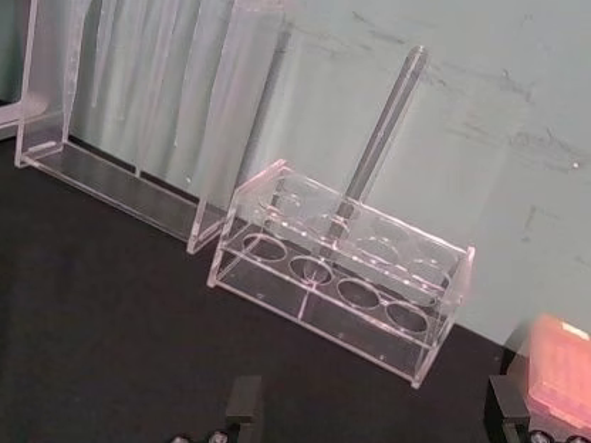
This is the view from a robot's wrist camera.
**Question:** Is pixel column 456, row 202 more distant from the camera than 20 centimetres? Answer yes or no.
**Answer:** yes

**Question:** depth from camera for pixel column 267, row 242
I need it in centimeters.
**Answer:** roughly 41.5 centimetres

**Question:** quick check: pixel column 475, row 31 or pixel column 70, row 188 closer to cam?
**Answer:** pixel column 475, row 31

